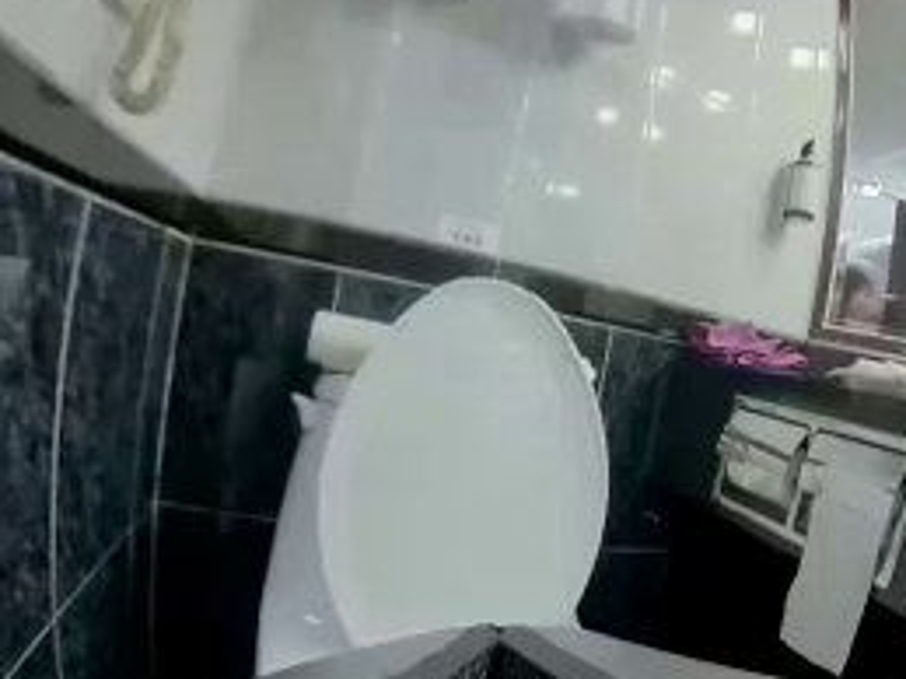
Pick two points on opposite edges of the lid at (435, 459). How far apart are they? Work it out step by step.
Real size ~ 34.5 cm
Endpoints: (323, 472), (604, 441)
Apparent size = sqrt((604 - 323)**2 + (472 - 441)**2) = 283 px
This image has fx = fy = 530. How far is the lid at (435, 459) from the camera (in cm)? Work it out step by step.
Depth = focal length * real size / apparent size = 530 * 34.5 / 283 = 64.6 cm
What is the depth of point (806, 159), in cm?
92.9
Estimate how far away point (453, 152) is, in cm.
79.7
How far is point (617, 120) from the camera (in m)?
0.865
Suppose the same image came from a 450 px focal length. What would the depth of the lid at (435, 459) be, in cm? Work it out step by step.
Depth = focal length * real size / apparent size = 450 * 34.5 / 283 = 54.9 cm
